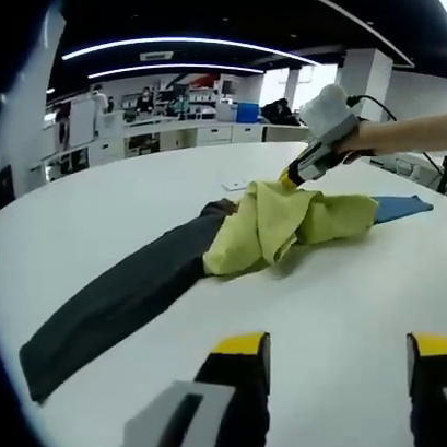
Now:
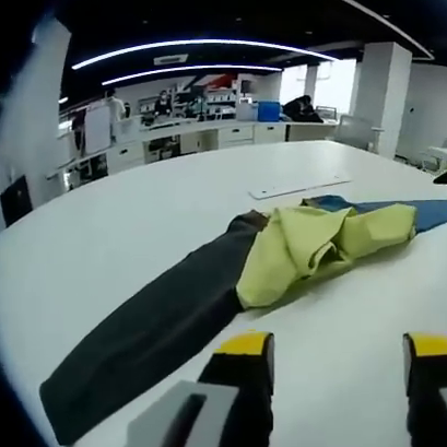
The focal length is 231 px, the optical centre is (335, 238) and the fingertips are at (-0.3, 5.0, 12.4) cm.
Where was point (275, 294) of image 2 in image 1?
[240, 266]
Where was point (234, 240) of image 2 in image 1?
[205, 222]
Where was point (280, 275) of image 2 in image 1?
[246, 251]
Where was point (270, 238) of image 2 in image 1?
[241, 217]
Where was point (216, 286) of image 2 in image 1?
[186, 259]
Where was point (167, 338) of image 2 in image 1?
[139, 299]
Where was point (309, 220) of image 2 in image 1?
[279, 199]
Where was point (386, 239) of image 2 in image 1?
[348, 227]
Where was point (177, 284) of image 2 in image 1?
[151, 257]
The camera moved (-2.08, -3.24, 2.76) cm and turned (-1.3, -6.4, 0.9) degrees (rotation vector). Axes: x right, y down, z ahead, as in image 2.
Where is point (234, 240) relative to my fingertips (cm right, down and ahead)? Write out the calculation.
In image 1: (205, 222)
Lens distortion: too large to triangulate
Depth ≈ 30.5 cm
Right of the camera ≈ -14.4 cm
Down from the camera ≈ 0.4 cm
Offset = (right, down, depth) - fingertips = (-14.4, 0.4, 30.5) - (-0.3, 5.0, 12.4) = (-14.1, -4.6, 18.1) cm
Between the fingers? no
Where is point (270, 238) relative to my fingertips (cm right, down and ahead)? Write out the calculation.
In image 1: (241, 217)
Lens distortion: too large to triangulate
Depth ≈ 30.2 cm
Right of the camera ≈ -8.8 cm
Down from the camera ≈ 0.1 cm
Offset = (right, down, depth) - fingertips = (-8.8, 0.1, 30.2) - (-0.3, 5.0, 12.4) = (-8.5, -4.9, 17.8) cm
Between the fingers? no
